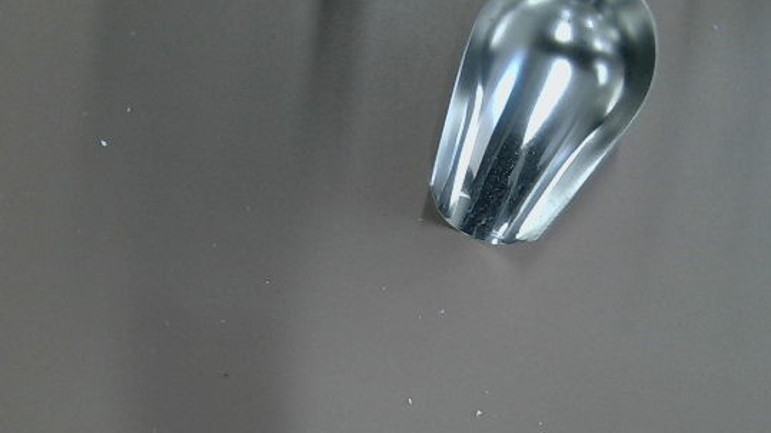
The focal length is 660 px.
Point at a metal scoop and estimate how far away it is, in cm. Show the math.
Location: (558, 60)
Endpoints: (459, 71), (625, 126)
Apparent span = √((625 - 459)² + (126 - 71)²) = 175 px
Real span ≈ 9.2 cm
Depth = focal length · real span / apparent span = 660 · 9.2 / 175 = 34.7 cm
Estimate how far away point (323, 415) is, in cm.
38.2
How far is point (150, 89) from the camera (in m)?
0.37
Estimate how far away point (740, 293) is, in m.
0.39
